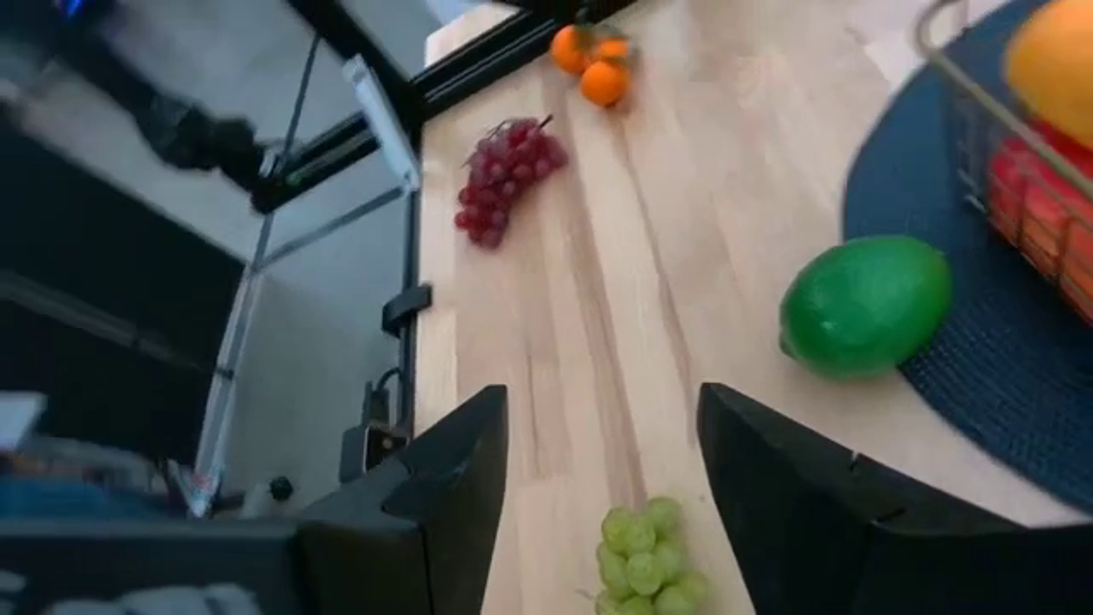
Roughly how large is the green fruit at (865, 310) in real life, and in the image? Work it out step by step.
Real size: about 7.1 cm
Opposite edges: (865, 238), (865, 376)
Apparent size = 376 - 238 = 138 px
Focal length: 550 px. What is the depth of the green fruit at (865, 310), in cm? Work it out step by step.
Depth = focal length * real size / apparent size = 550 * 7.1 / 138 = 28.3 cm
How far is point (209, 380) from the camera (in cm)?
209.0
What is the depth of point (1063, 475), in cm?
24.7
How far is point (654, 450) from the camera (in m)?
0.348
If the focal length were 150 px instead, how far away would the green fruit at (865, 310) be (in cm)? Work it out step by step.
Depth = focal length * real size / apparent size = 150 * 7.1 / 138 = 7.7 cm
